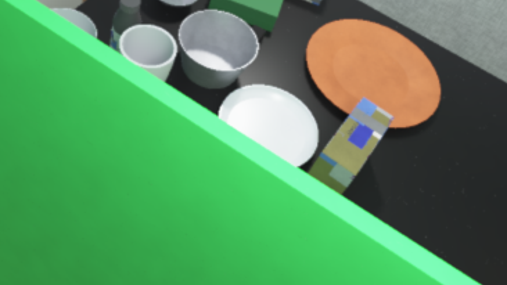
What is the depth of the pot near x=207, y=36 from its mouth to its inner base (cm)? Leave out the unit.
6.5
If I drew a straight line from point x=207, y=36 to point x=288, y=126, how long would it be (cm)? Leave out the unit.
21.0
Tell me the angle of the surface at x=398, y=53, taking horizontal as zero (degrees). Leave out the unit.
14
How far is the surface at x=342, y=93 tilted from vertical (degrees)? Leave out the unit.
77
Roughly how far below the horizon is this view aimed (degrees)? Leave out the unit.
53
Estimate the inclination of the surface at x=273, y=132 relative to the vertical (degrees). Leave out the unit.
90
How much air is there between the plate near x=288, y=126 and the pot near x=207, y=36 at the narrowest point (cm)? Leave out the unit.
1.8
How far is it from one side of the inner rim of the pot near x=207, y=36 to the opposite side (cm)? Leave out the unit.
12.7
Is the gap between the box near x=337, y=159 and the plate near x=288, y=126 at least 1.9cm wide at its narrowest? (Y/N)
N
